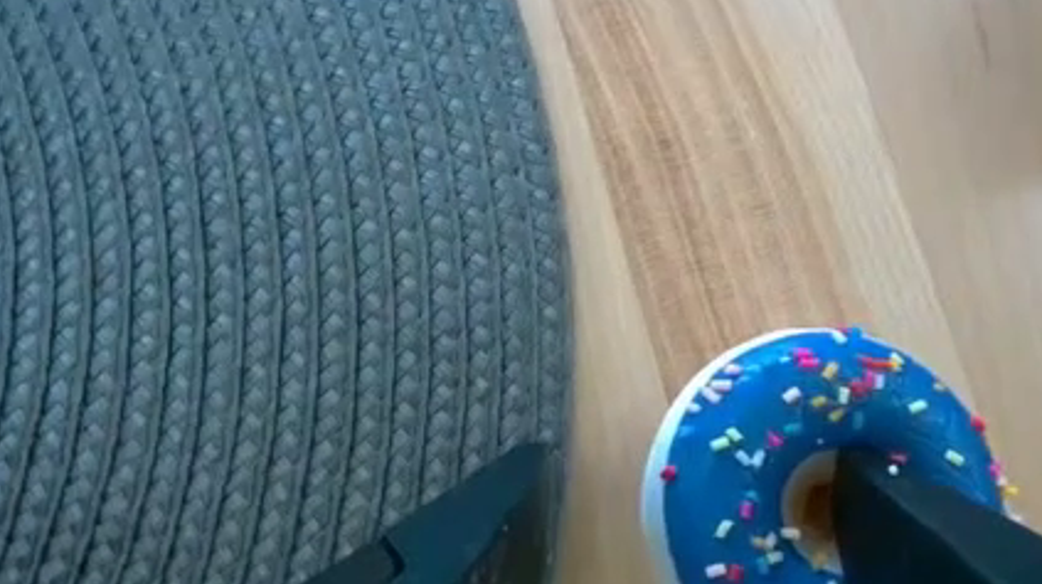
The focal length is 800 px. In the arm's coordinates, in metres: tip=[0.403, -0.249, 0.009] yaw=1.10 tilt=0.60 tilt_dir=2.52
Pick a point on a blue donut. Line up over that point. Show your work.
Blue donut: pixel (819, 498)
Spot straight below the gripper: (676, 484)
Offset right in the image ≈ 0.017 m
Offset up in the image ≈ -0.002 m
Image right, in the arm's axes = (cos(yaw), sin(yaw)) = (cos(1.10), sin(1.10)) = (0.454, 0.891)
Image up, in the arm's axes = (-sin(yaw), cos(yaw)) = (-0.891, 0.454)
Move = offset right * image right + offset up * image up = 0.017 * (0.454, 0.891) + (-0.002) * (-0.891, 0.454) = (0.010, 0.014) m
Goal = tip + move = (0.403, -0.249) + (0.010, 0.014) = (0.413, -0.235) m
Length of the move = sqrt(0.010^2 + 0.014^2) = 0.017 m
Lined up already (within 0.02 m)? 0.017 < 0.02, so yes
